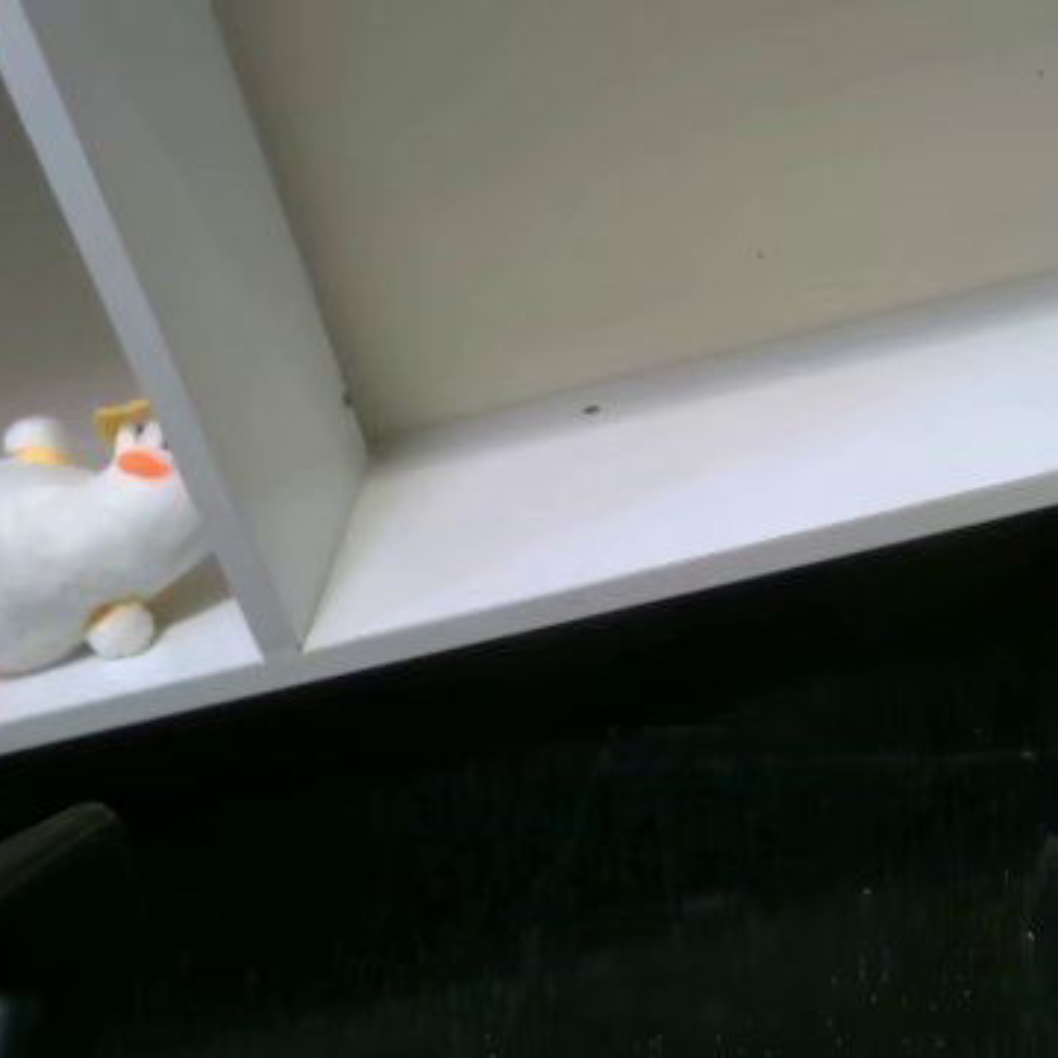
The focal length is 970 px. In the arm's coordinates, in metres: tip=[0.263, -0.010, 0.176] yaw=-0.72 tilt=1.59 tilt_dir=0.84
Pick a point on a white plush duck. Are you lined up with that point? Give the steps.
White plush duck: at (24, 559)
Where the gripper would land if lowered straight down: below the image
Offset right in the image: about -0.208 m
Offset up in the image: about 0.204 m
Image right, in the arm's axes = (cos(yaw), sin(yaw)) = (cos(-0.72), sin(-0.72)) = (0.752, -0.659)
Image up, in the arm's axes = (-sin(yaw), cos(yaw)) = (0.659, 0.752)
Move = offset right * image right + offset up * image up = -0.208 * (0.752, -0.659) + 0.204 * (0.659, 0.752) = (-0.022, 0.290) m
New position = tip + move = (0.263, -0.010) + (-0.022, 0.290) = (0.241, 0.280) m
Distance to move = sqrt((-0.022)^2 + 0.290^2) = 0.291 m
Lined up (within 0.02 m)? 0.291 >= 0.02, so no
